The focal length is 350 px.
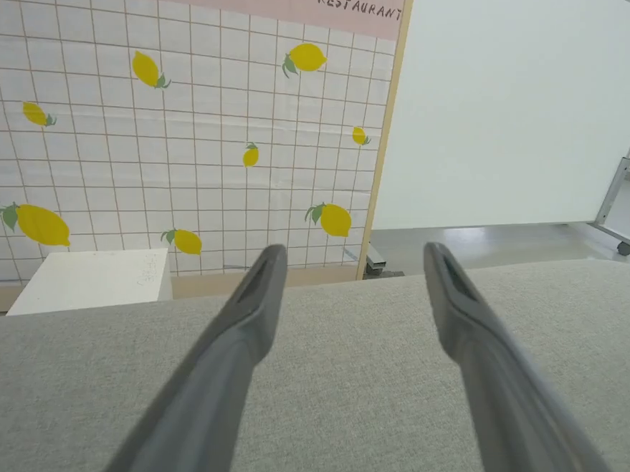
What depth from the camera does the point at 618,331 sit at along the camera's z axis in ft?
1.010

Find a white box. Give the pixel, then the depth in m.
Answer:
(94, 278), 0.655 m

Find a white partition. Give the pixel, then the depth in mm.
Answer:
(516, 107), 1022 mm

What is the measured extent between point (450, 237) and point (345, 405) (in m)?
1.139

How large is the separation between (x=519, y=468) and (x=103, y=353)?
26.3 centimetres

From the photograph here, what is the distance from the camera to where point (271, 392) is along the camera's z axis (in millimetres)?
222

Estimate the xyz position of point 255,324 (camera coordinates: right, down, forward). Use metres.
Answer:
(-0.014, 0.020, 0.083)

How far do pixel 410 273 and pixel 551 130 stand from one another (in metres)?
0.685

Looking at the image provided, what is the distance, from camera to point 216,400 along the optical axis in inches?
2.64

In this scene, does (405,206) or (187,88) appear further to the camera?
(405,206)

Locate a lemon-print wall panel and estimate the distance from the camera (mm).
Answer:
(101, 129), 628 mm

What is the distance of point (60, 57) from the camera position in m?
0.564

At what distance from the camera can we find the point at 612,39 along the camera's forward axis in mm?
994

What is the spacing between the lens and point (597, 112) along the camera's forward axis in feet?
3.645

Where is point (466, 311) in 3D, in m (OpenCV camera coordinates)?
(0.035, 0.017, 0.079)

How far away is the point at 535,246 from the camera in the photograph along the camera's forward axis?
4.153 feet

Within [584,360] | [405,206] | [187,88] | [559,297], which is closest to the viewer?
[584,360]

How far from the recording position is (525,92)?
1.005 m

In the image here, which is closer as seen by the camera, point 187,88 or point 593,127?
point 187,88

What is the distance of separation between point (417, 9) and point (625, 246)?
3.915ft
